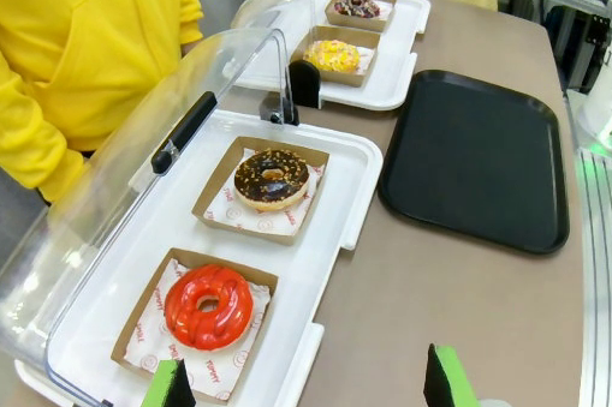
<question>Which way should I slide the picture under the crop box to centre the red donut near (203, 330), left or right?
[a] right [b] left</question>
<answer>a</answer>
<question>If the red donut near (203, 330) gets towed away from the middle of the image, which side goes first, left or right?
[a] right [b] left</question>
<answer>b</answer>
